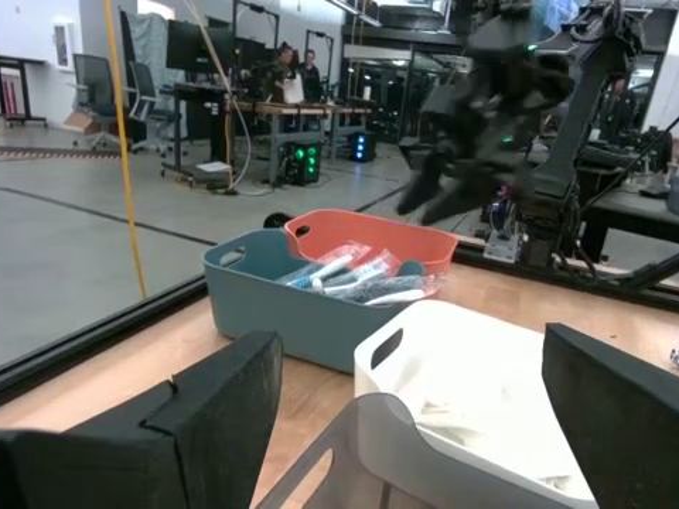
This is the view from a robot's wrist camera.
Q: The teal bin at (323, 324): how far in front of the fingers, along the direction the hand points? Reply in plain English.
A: The teal bin at (323, 324) is 25.3 centimetres ahead.
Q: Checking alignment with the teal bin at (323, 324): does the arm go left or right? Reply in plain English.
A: Left for the teal bin at (323, 324).
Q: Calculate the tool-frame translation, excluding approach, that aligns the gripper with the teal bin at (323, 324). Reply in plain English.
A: Go 5.0 centimetres to the left and 13.0 centimetres down.
